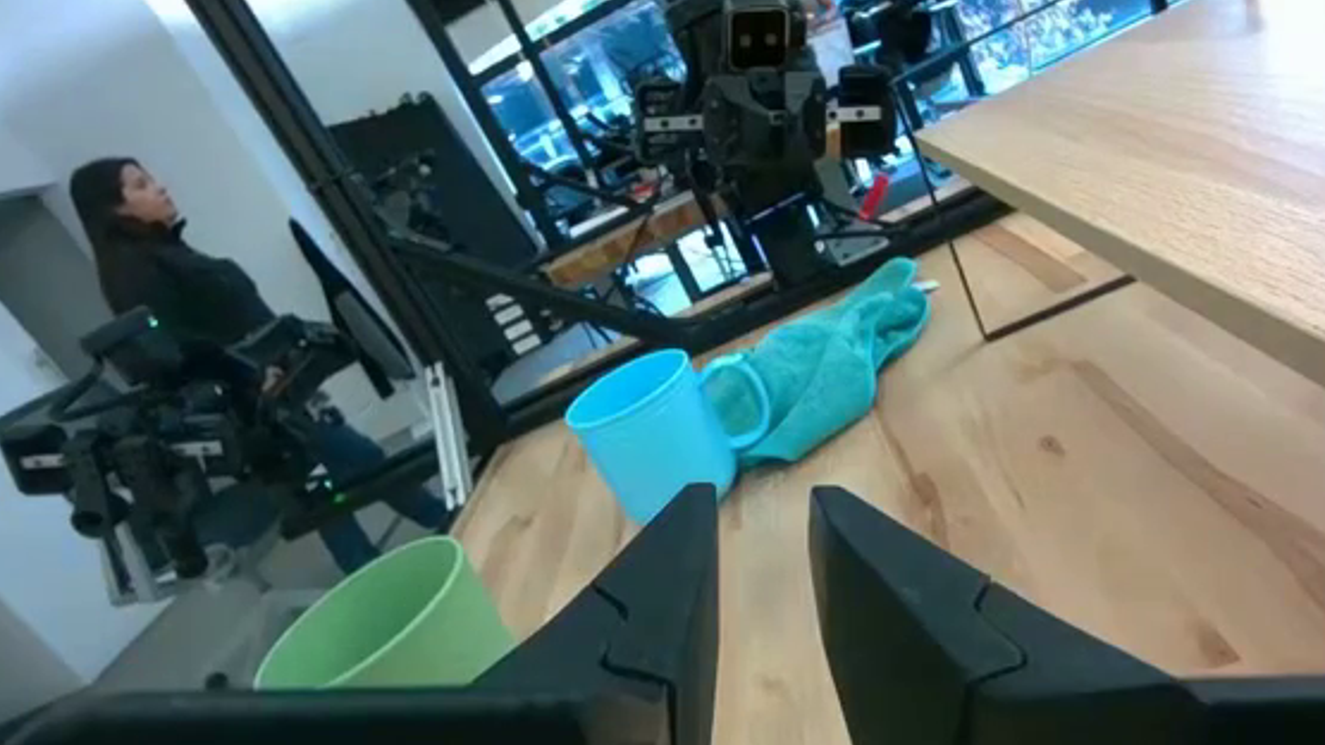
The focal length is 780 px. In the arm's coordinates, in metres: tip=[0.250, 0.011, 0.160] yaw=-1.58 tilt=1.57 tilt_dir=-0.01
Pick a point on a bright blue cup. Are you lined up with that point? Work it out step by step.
Bright blue cup: at (660, 423)
Where the gripper would land if lowered vertically: below the image
Gap right in the image ≈ -0.092 m
Gap up in the image ≈ 0.323 m
Image right, in the arm's axes = (cos(yaw), sin(yaw)) = (cos(-1.58), sin(-1.58)) = (-0.009, -1.000)
Image up, in the arm's axes = (-sin(yaw), cos(yaw)) = (1.000, -0.009)
Move = gap right × image right + gap up × image up = -0.092 × (-0.009, -1.000) + 0.323 × (1.000, -0.009) = (0.324, 0.089) m
Target = tip + move = (0.250, 0.011) + (0.324, 0.089) = (0.574, 0.100) m
Distance to move = √(0.324² + 0.089²) = 0.336 m
Lined up (within 0.02 m)? 0.336 ≥ 0.02, so no
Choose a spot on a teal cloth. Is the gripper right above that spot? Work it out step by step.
Teal cloth: at (836, 347)
Where the gripper would land if lowered vertically: below the image
Gap right in the image ≈ 0.020 m
Gap up in the image ≈ 0.425 m
Image right, in the arm's axes = (cos(yaw), sin(yaw)) = (cos(-1.58), sin(-1.58)) = (-0.009, -1.000)
Image up, in the arm's axes = (-sin(yaw), cos(yaw)) = (1.000, -0.009)
Move = gap right × image right + gap up × image up = 0.020 × (-0.009, -1.000) + 0.425 × (1.000, -0.009) = (0.425, -0.024) m
Target = tip + move = (0.250, 0.011) + (0.425, -0.024) = (0.675, -0.013) m
Distance to move = √(0.425² + (-0.024)²) = 0.426 m
Lined up (within 0.02 m)? 0.426 ≥ 0.02, so no
